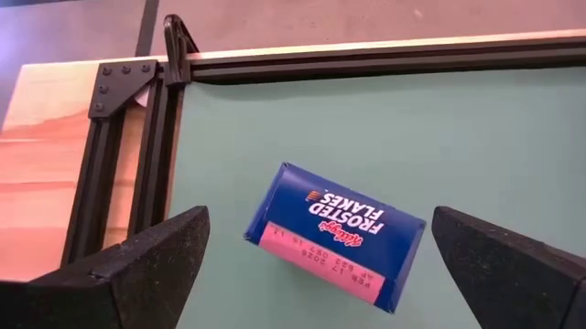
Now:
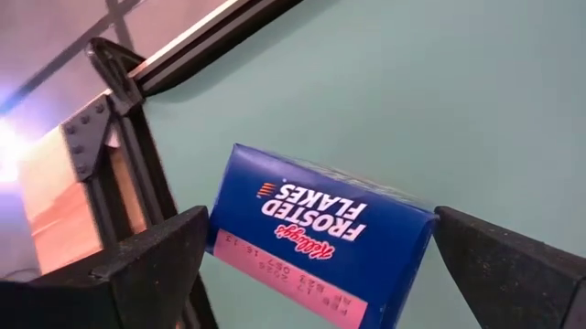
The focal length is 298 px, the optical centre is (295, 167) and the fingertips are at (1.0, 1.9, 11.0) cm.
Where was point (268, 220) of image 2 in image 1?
[314, 217]
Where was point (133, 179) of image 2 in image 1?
[144, 140]
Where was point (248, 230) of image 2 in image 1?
[296, 224]
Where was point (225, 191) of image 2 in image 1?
[278, 194]
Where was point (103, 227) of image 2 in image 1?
[88, 167]
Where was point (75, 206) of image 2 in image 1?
[66, 136]
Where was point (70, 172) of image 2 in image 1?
[81, 104]
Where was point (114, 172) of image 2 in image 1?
[124, 124]
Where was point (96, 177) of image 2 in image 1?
[108, 121]
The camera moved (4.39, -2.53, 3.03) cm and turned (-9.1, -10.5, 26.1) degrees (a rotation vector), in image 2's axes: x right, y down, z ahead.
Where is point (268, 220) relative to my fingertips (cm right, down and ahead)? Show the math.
In image 1: (314, 217)
Lens distortion: small
With the camera's turn undone = (314, 217) rotated by (9.1, 10.5, -26.1) degrees = (378, 145)
Shift in x = 378 - 268 = 110 px
Pixels from centre = 378 - 295 = 83 px
Depth = (focal length * move right - pixels from centre * move ahead) / shift = (298 * 4.39 - 83 * 3.03) / 110 = (1308.22 - 251.49) / 110 = 1056.73 / 110 = 9.6 cm
Right of the camera = (x - centre x) * depth / focal length = (268 - 295) * 9.6 / 298 = -0.9 cm
Down from the camera = (y - centre y) * depth / focal length = (220 - 167) * 9.6 / 298 = 1.7 cm
Offset = (right, down, depth) - fingertips = (-0.9, 1.7, 9.6) - (1.0, 1.9, 11.0) = (-1.9, -0.2, -1.4) cm
Would the fingertips close on that exact spot? yes
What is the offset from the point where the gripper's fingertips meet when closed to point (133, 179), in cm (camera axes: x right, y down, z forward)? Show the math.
In image 1: (144, 140)
Lens distortion: small
With the camera's turn undone = (144, 140) rotated by (9.1, 10.5, -26.1) degrees = (198, 150)
Shift in x = 198 - 133 = 65 px
Pixels from centre = 198 - 295 = -97 px
Depth = (focal length * move right - pixels from centre * move ahead) / shift = (298 * 4.39 - (-97) * 3.03) / 65 = (1308.22 - (-293.91)) / 65 = 1602.13 / 65 = 24.6 cm
Right of the camera ≈ -13.6 cm
Down from the camera ≈ 1.0 cm
Offset = (right, down, depth) - fingertips = (-13.6, 1.0, 24.6) - (1.0, 1.9, 11.0) = (-14.6, -0.9, 13.6) cm
Would the fingertips close on that exact spot? no
